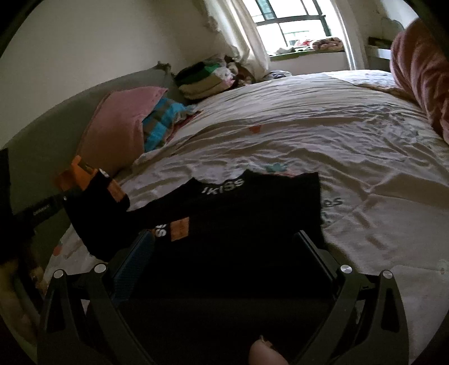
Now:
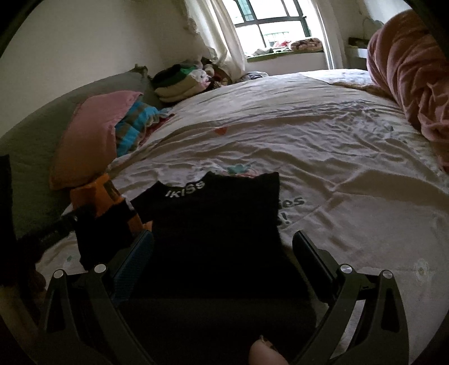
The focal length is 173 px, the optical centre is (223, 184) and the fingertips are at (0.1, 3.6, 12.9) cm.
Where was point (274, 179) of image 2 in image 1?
[314, 179]
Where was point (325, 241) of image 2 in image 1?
[363, 240]
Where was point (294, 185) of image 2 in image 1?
[332, 185]
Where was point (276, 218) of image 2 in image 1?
[320, 217]
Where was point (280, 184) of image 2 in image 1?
[320, 184]
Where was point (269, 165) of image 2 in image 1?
[307, 165]
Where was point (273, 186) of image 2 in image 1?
[314, 186]
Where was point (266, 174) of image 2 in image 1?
[306, 173]
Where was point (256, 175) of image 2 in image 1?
[295, 174]
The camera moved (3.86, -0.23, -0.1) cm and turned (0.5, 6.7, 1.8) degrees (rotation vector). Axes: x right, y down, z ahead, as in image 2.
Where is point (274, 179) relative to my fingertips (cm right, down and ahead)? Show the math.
Match in image 1: (314, 179)
Lens distortion: too large to triangulate
Estimated depth: about 27.9 cm
Right of the camera: about 8.6 cm
Down from the camera: about -0.8 cm
Offset = (right, down, depth) - fingertips = (8.6, -0.8, 27.9) - (0.1, 3.6, 12.9) = (8.5, -4.4, 15.0) cm
Would the fingertips close on that exact spot? no
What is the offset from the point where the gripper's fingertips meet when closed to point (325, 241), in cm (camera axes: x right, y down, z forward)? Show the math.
Match in image 1: (363, 240)
Lens distortion: too large to triangulate
Estimated depth: about 18.6 cm
Right of the camera: about 13.3 cm
Down from the camera: about 7.4 cm
Offset = (right, down, depth) - fingertips = (13.3, 7.4, 18.6) - (0.1, 3.6, 12.9) = (13.2, 3.8, 5.7) cm
Would the fingertips close on that exact spot? no
